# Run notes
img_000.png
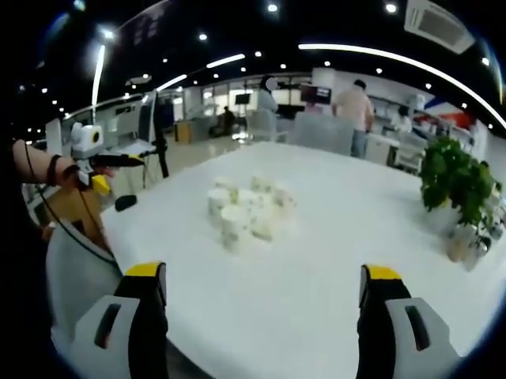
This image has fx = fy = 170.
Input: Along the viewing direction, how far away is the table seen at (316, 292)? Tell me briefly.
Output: It's 23.9 cm away.
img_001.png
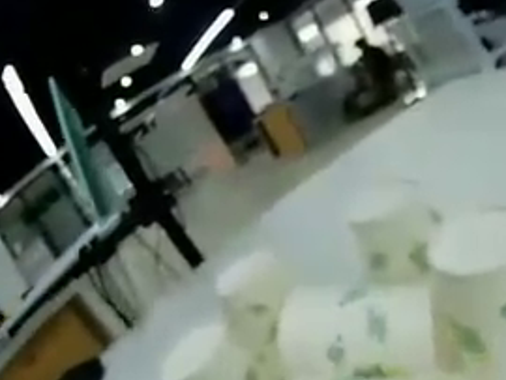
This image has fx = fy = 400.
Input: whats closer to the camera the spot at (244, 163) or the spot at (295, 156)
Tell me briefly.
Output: I'd say the spot at (295, 156).
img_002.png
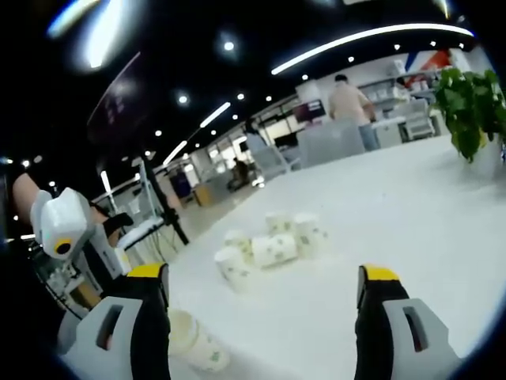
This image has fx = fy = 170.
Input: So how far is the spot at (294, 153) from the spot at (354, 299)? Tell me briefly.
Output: I get 447.2 cm.
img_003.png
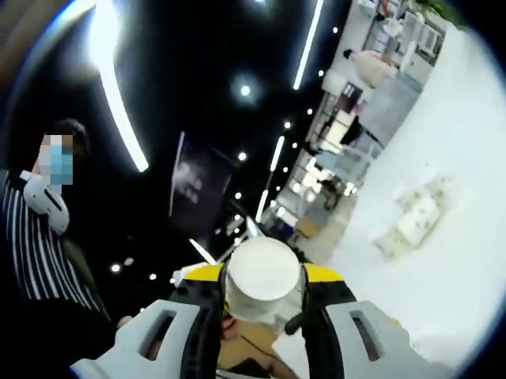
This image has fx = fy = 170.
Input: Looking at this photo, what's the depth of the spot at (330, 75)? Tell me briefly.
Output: The camera is 391.2 cm from the spot at (330, 75).
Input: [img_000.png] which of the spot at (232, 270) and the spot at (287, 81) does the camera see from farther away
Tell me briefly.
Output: Looks like the spot at (287, 81).
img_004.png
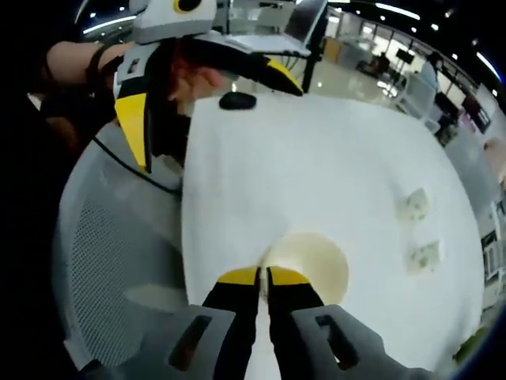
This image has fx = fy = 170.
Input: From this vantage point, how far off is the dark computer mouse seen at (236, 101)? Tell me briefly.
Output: 37.6 cm, roughly.
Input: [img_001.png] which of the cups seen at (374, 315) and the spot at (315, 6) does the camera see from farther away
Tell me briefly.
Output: The spot at (315, 6) is further away.
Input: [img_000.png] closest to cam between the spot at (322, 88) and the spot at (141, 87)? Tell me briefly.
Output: The spot at (322, 88) sits closer.
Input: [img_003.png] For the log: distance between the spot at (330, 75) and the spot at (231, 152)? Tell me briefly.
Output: Around 389.3 cm, point to point.
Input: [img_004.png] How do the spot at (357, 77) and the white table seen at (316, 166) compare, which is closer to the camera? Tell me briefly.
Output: It's the white table seen at (316, 166).
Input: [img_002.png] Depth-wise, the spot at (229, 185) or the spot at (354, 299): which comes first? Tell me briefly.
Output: It's the spot at (354, 299).
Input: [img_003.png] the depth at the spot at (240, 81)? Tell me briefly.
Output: The spot at (240, 81) sits about 243.5 cm away.
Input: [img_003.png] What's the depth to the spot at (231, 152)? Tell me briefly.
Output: 344.4 cm or so.
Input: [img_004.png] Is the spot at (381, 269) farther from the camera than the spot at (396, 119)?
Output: no
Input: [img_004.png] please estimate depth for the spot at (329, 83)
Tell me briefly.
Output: 246.3 cm from the camera.
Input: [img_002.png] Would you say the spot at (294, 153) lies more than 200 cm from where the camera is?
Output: yes
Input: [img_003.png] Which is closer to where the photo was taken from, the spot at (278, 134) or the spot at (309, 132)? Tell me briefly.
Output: Closer: the spot at (278, 134)
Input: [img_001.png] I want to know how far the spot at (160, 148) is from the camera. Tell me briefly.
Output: About 596.3 cm from the camera.
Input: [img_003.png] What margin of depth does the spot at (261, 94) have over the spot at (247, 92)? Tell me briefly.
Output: The spot at (261, 94) is farther by 71.3 cm.
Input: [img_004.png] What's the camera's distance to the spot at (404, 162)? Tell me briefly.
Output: About 35.4 cm from the camera.
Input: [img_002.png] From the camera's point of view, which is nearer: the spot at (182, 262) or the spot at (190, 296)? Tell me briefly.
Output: It looks like the spot at (190, 296) is nearer.
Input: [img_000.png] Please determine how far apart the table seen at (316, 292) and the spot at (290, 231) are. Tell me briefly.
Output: Roughly 16.6 cm in a straight line.
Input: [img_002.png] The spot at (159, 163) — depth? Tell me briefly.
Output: Somewhere near 499.2 cm.
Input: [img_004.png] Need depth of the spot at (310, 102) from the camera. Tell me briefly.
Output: Depth: 43.7 cm.
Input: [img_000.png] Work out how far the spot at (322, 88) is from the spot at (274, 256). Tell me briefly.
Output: About 318.9 cm.
